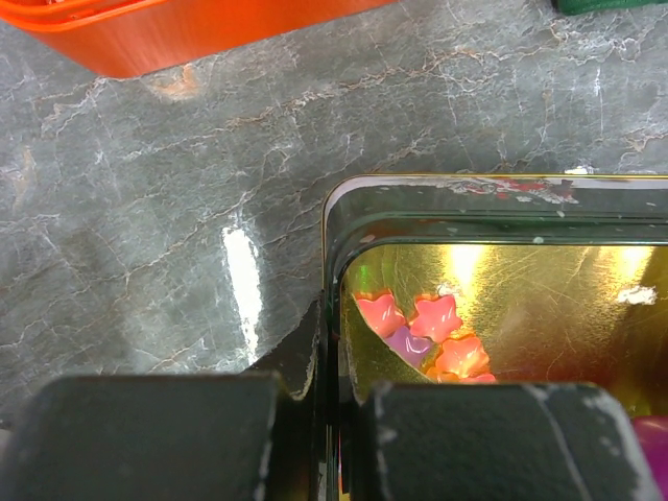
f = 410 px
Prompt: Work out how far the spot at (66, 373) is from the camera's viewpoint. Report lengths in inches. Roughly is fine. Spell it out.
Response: Seven inches

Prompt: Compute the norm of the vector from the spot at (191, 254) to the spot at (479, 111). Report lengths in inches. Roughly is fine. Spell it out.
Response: Six inches

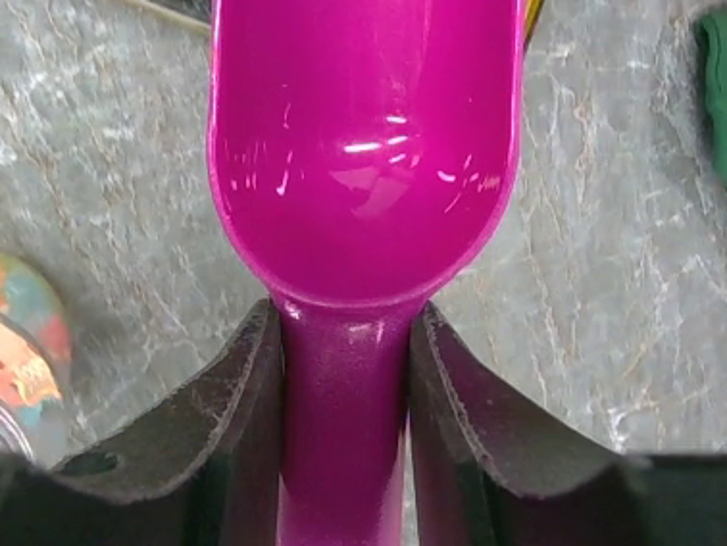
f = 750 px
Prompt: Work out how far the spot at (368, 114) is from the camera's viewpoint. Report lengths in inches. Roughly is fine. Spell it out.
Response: Six inches

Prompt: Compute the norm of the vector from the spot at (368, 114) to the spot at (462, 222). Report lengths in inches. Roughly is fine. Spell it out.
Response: One inch

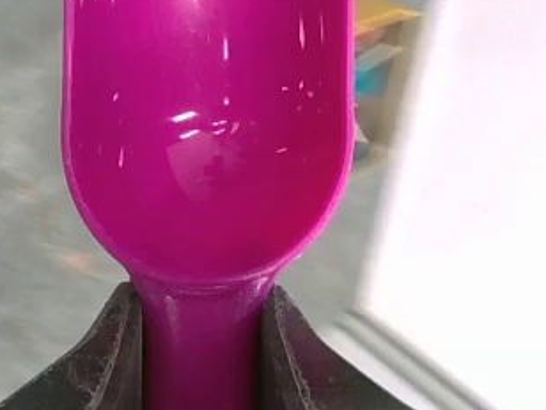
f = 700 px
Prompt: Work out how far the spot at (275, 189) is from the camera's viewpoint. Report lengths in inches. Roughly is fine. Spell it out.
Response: Five inches

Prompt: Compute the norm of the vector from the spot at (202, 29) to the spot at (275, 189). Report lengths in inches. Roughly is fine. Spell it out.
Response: One inch

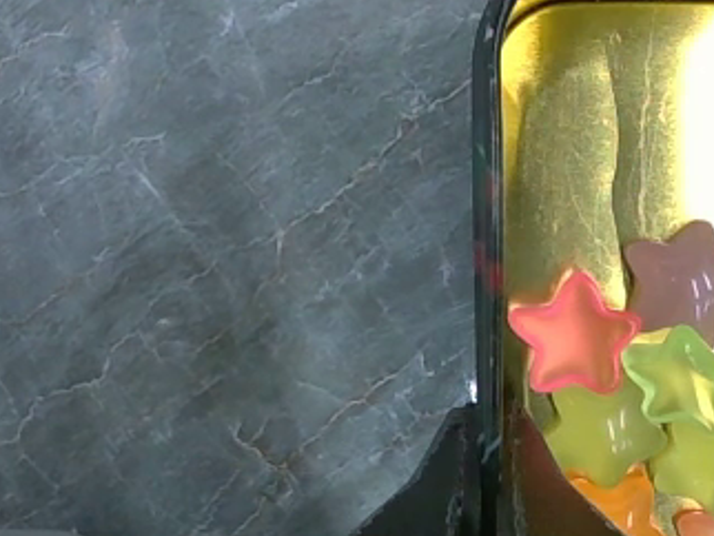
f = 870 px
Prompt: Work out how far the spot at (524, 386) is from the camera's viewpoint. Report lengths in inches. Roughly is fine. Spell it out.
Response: Six inches

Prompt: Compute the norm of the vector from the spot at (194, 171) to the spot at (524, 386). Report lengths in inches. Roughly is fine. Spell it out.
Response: Four inches

